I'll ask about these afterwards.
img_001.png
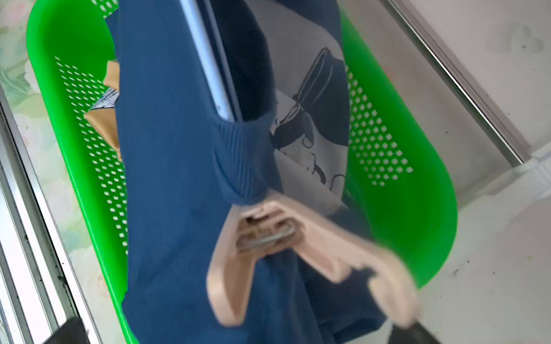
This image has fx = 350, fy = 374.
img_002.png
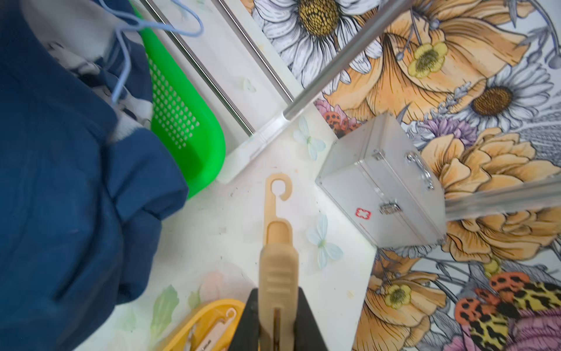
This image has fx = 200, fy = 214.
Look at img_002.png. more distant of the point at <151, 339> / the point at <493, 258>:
the point at <493, 258>
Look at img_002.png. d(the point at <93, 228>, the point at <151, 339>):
18.4 centimeters
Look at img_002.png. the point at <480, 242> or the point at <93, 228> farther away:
the point at <480, 242>
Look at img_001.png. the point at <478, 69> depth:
39.7 centimeters
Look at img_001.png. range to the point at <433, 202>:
28.4 centimeters
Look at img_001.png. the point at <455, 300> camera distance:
36.7 centimeters
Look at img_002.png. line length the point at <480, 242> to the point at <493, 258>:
4.8 centimeters
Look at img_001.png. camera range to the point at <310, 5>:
24.9 centimeters
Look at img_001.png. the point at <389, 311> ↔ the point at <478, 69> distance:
38.1 centimeters
